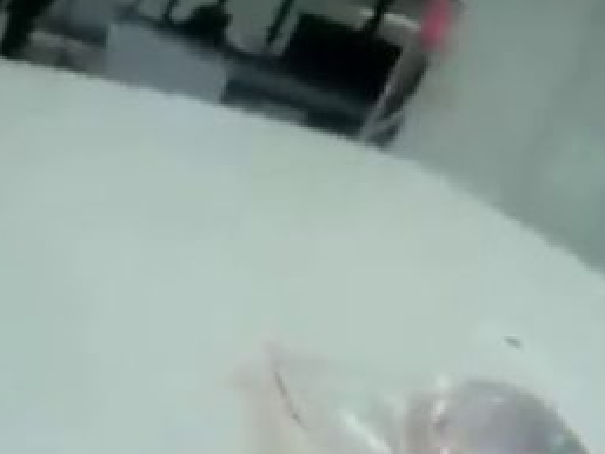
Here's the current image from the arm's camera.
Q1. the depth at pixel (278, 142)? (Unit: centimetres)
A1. 58.1cm

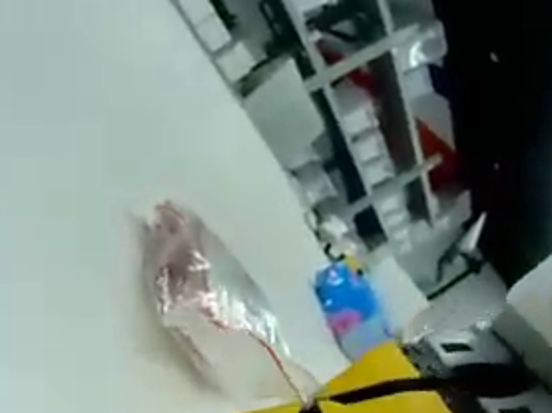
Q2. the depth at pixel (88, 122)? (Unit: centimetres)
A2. 20.2cm

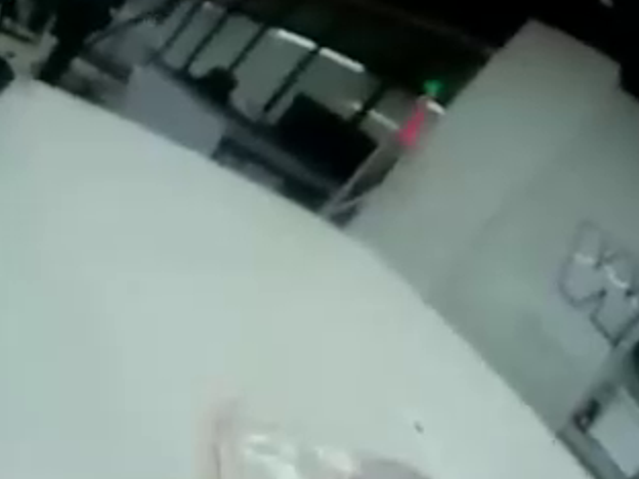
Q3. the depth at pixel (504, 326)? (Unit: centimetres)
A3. 243.1cm

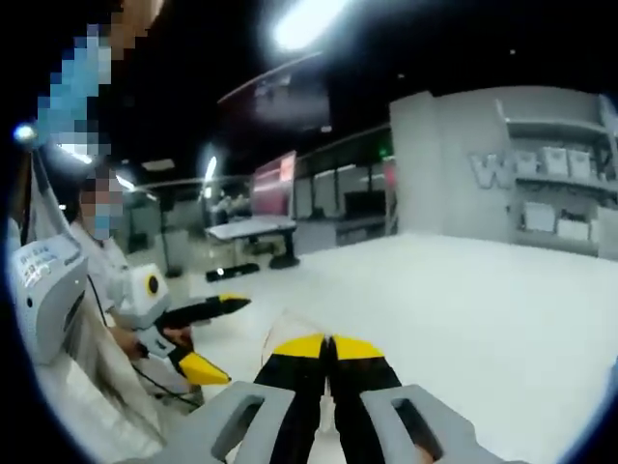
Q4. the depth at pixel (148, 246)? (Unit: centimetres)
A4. 260.8cm

